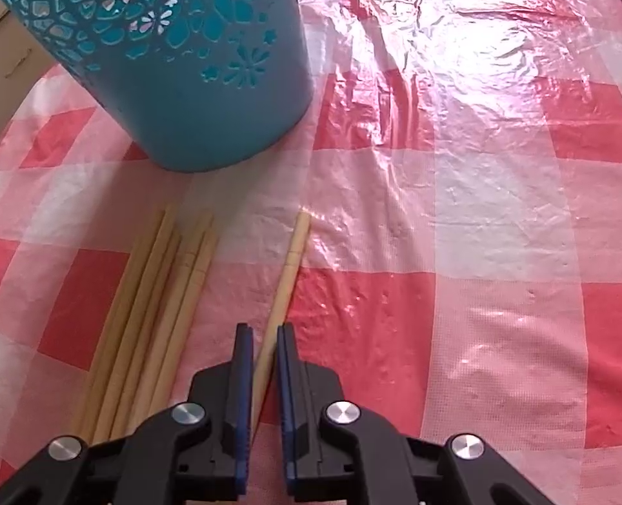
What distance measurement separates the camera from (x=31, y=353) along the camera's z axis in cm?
14.8

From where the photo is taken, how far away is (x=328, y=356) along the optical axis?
125mm

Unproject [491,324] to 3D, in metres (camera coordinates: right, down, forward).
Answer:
(0.059, 0.023, 0.117)

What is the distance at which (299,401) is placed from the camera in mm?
87

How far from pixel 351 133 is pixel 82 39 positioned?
0.117 meters

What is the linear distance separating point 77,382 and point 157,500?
0.111 m

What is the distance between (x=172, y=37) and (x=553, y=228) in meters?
0.151

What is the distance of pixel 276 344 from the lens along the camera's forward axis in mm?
120

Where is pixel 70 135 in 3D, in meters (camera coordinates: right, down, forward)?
(-0.163, -0.081, 0.228)

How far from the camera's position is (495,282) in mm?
124

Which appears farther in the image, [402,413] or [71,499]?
[402,413]

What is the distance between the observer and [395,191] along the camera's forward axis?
15.0cm

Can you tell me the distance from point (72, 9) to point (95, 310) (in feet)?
0.400

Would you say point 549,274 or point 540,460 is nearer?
point 540,460

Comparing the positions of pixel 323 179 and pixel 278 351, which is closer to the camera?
pixel 278 351

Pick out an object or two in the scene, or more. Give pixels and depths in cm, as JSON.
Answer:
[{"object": "worktop", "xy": [493, 228], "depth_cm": 13.3}]

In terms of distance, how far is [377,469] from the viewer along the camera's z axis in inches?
2.52

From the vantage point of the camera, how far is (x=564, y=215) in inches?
5.06
